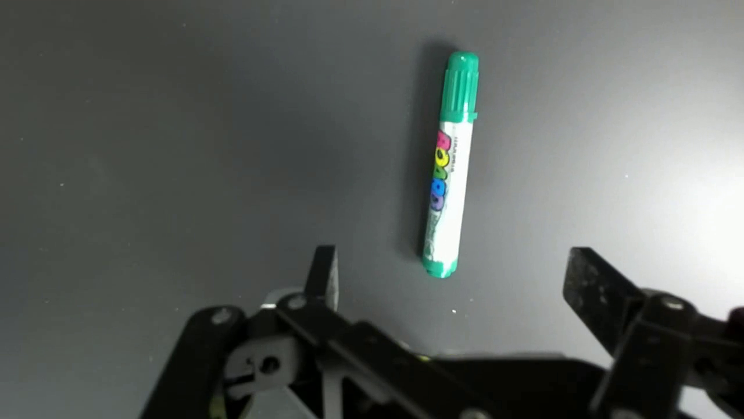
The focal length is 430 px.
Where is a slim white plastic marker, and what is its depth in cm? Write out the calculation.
Position in the image: (450, 169)
Edge pixels: (437, 277), (466, 52)
Size in pixels = √((466 − 437)² + (277 − 52)²) = 227 px
Actual size ≈ 12.0 cm
Depth = focal length × actual size / size in pixels = 430 × 12.0 / 227 = 22.7 cm
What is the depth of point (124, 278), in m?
0.26
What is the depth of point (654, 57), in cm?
21.7
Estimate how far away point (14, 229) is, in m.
0.26
